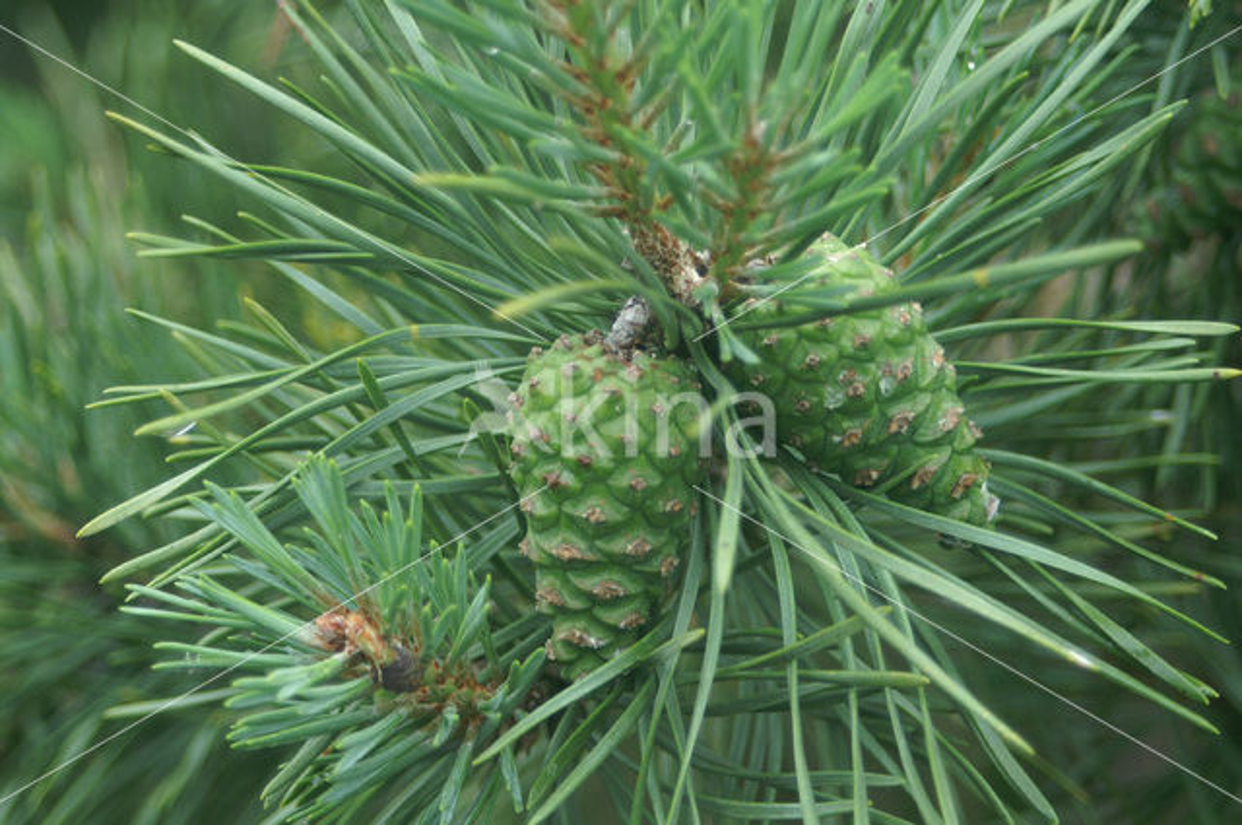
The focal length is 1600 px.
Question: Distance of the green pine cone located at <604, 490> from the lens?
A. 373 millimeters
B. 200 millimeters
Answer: B

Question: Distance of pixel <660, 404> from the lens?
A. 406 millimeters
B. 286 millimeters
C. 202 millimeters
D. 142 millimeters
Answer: C

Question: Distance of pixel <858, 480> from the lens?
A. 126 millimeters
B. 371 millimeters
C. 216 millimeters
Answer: C

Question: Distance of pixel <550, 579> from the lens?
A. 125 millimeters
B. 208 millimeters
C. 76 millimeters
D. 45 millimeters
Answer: B

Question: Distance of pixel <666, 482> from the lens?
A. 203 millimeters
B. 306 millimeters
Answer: A

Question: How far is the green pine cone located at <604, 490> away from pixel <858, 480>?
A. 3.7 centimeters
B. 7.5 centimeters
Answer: A

